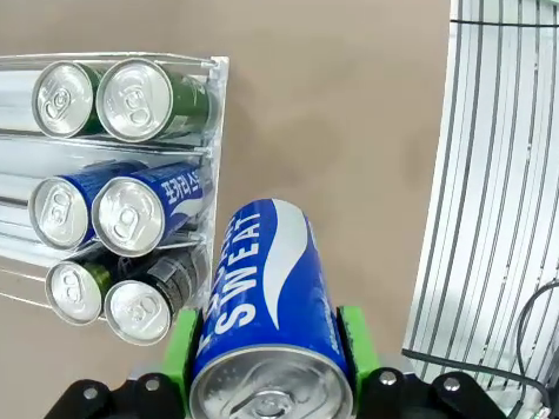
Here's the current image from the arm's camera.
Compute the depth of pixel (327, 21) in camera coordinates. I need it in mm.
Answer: 360
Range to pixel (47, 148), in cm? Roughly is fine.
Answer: 40
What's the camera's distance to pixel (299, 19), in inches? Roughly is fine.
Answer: 14
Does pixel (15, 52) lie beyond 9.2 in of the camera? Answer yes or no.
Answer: yes
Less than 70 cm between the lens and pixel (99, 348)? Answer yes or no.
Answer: yes
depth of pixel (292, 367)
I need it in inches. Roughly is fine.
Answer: 4
